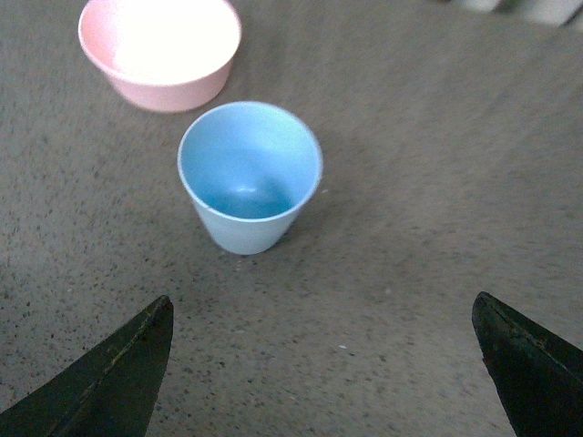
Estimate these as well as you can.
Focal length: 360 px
Input: What is the true 3D distance from the spot at pixel (196,149) to the spot at pixel (188,310)? Roughly is fine. Reply in plain English.
Output: The straight-line distance between the spot at pixel (196,149) and the spot at pixel (188,310) is 103 millimetres.
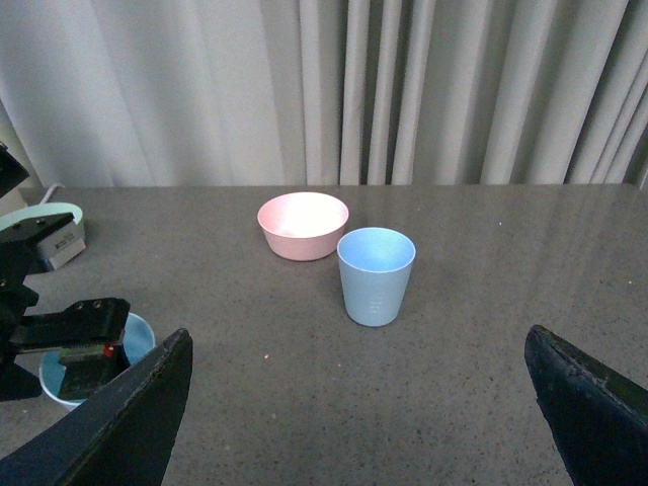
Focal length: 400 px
Input: What is the true 3D distance from the spot at pixel (205,256) to the spot at pixel (298,35)? Roughly is fine. Reply in plain English.
Output: The straight-line distance between the spot at pixel (205,256) and the spot at pixel (298,35) is 339 millimetres.
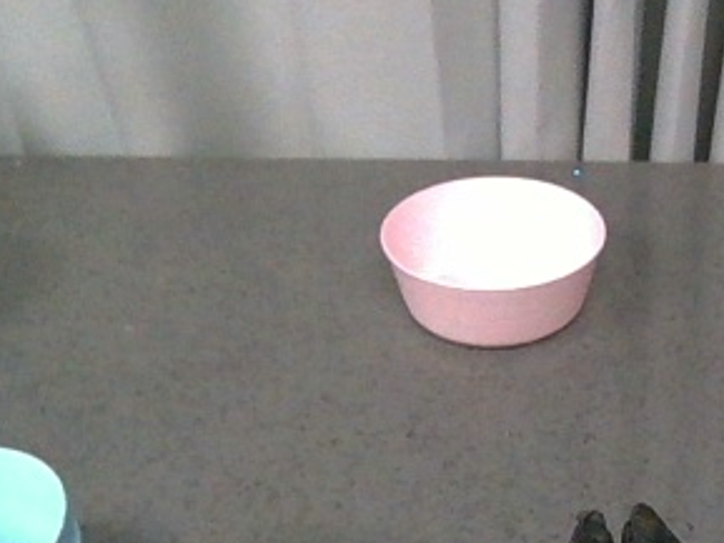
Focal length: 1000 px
Input: What is the true 3D distance from the spot at pixel (715,511) to the spot at pixel (121,381)? Roughly is fine. Reply in plain English.
Output: The straight-line distance between the spot at pixel (715,511) and the spot at pixel (121,381) is 298 millimetres.
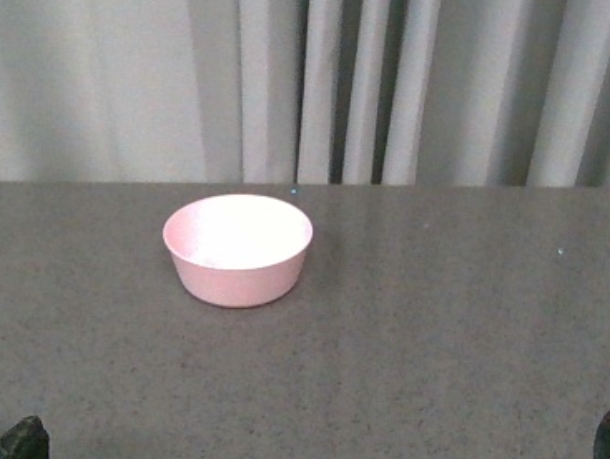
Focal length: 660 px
Input: What is the true 3D distance from the spot at pixel (108,436) to the spot at pixel (30,90)? Roughly is fine. Reply in plain English.
Output: The straight-line distance between the spot at pixel (108,436) and the spot at pixel (30,90) is 422 millimetres.
